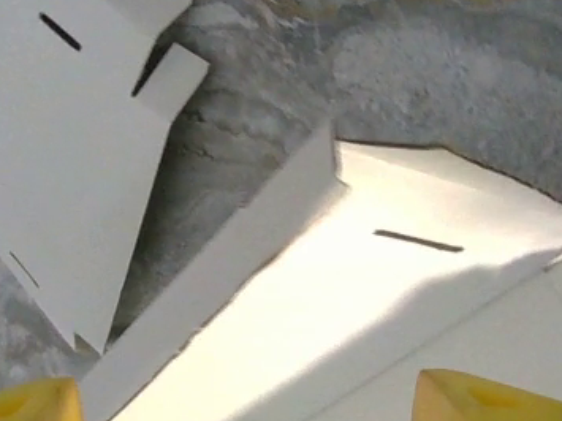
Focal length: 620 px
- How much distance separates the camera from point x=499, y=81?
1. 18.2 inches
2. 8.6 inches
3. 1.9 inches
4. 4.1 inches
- 2
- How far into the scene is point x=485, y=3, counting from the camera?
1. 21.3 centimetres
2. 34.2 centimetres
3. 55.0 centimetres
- 1
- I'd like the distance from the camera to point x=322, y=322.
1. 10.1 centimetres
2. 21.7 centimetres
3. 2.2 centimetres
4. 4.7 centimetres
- 2
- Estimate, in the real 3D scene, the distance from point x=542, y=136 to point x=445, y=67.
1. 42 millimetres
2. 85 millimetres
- 1
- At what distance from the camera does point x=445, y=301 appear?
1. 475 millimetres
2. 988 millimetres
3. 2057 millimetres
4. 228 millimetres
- 4
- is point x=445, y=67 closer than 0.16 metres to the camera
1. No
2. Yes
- 1
